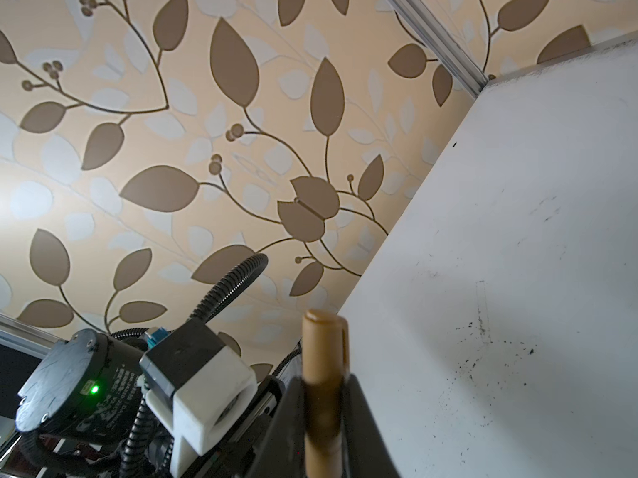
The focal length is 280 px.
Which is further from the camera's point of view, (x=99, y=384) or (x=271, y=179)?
(x=271, y=179)

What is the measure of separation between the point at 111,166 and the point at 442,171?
701 mm

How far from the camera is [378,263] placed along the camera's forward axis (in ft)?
2.091

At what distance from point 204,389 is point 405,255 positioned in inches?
19.77

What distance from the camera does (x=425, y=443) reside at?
351 mm

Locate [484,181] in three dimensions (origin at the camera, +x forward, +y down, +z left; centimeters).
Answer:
(48.6, -9.6, -29.1)

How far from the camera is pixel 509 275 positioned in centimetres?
36.5

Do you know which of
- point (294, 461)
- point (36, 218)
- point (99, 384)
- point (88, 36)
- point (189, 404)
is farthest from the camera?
point (36, 218)

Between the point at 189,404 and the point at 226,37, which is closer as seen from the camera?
the point at 189,404

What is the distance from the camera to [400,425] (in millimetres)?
394

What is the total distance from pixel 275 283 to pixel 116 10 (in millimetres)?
609

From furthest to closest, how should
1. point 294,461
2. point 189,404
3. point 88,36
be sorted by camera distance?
point 88,36
point 189,404
point 294,461

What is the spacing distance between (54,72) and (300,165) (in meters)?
0.489

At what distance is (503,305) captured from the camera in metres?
0.352

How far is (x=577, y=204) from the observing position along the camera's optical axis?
335 millimetres

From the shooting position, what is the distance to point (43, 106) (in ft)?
1.737

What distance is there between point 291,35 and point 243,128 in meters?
0.209

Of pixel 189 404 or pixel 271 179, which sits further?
pixel 271 179

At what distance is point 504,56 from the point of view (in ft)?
1.893

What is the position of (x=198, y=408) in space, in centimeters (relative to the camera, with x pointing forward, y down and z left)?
(12.0, 6.7, 5.1)

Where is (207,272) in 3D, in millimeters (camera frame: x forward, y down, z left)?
(673, 75, 266)

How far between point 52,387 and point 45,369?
0.084 ft

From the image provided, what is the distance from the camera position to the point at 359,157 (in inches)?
26.87
